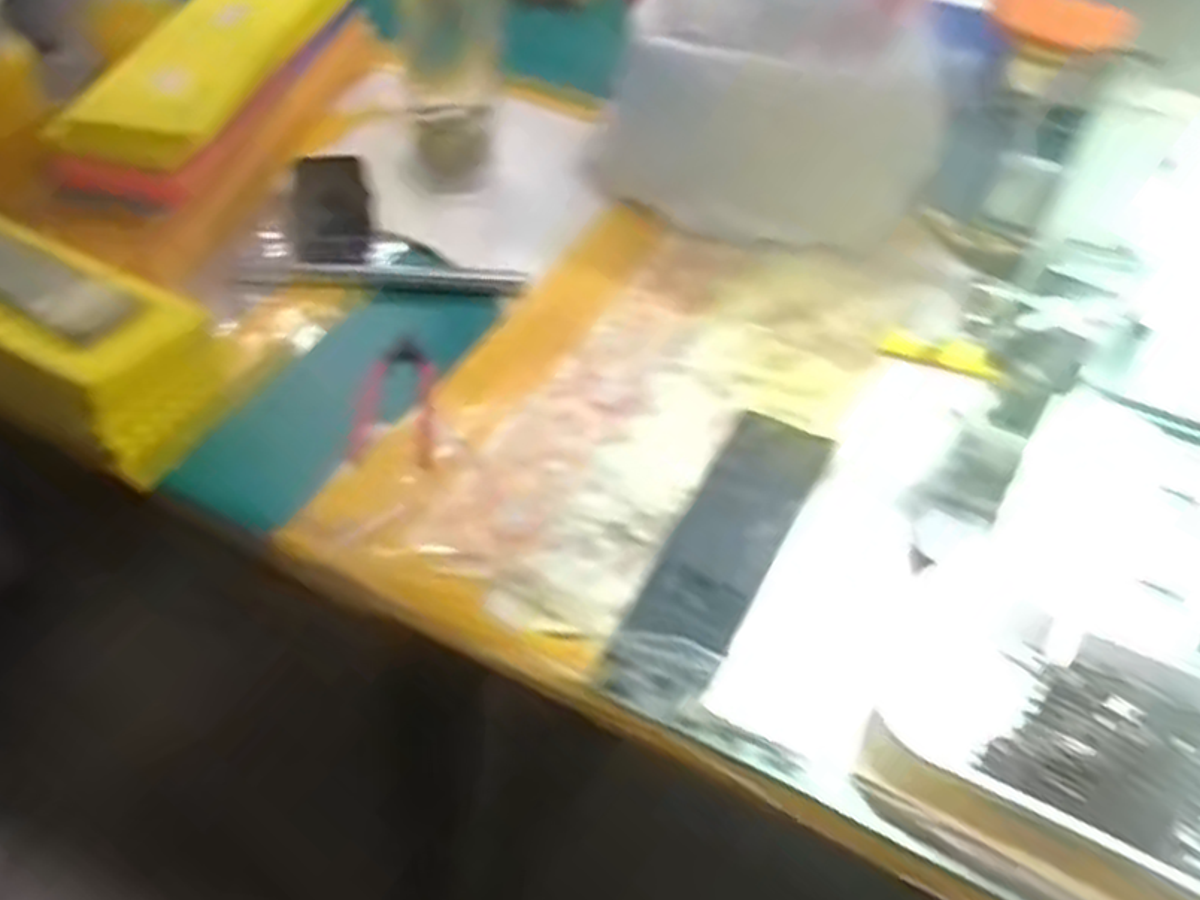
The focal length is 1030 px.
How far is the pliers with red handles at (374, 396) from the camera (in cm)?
56.2
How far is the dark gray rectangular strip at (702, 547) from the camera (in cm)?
49.1
